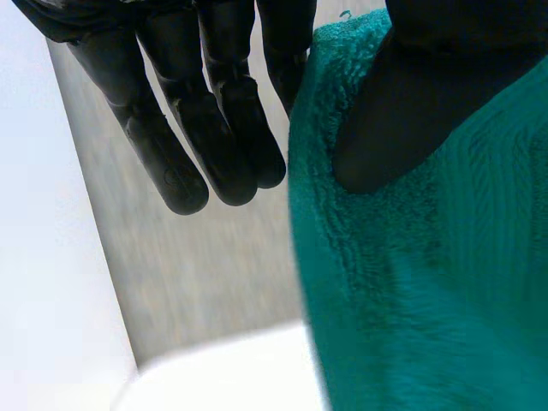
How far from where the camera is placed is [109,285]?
62.7cm

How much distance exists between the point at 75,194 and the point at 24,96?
17.1cm

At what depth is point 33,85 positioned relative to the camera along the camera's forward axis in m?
0.54

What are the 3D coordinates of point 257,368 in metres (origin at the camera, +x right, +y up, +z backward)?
(-0.029, -0.267, -0.558)

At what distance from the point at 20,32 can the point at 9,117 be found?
168mm

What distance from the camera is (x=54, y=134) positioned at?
1.861 feet

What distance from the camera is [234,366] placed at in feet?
1.90

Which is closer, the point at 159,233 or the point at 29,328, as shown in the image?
the point at 29,328

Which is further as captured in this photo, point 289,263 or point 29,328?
point 289,263

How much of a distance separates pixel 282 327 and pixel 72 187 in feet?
1.56

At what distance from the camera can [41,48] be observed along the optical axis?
1.921 feet

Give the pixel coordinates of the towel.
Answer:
[428, 300]

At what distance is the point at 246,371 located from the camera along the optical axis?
55.7 cm

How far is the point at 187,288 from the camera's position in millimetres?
667

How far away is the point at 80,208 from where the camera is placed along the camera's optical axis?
0.59 m

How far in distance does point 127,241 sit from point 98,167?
151 mm

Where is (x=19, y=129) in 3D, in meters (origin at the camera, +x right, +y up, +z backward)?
(-0.374, 0.115, -0.488)

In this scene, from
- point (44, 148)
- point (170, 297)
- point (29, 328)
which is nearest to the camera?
point (29, 328)
